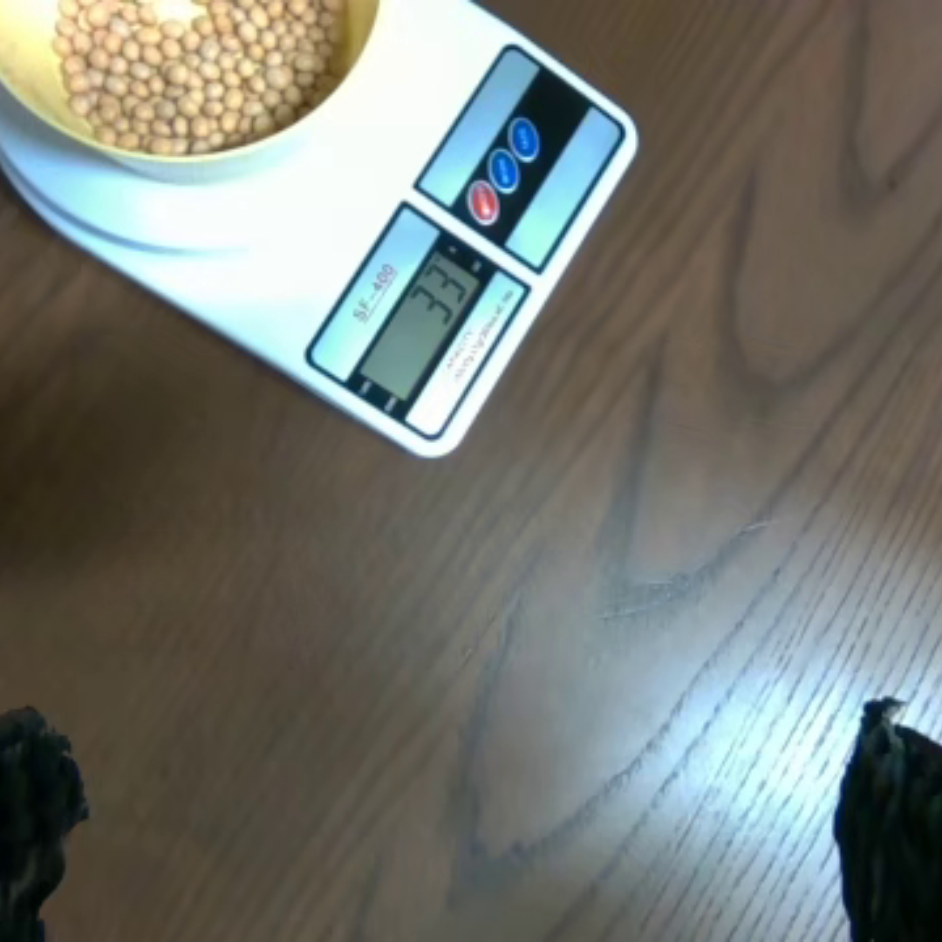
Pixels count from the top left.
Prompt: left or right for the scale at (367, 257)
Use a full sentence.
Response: In the photo, the scale at (367, 257) is found to the left of the gripper.

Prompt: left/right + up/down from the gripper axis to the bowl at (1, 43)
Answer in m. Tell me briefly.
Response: Shift 0.132 m left and 0.076 m up.

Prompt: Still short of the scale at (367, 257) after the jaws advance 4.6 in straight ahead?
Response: yes

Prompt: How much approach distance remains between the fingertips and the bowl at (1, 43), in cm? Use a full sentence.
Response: The bowl at (1, 43) lies ahead of the gripper tips, along the gripper axis, by 19.9 cm.

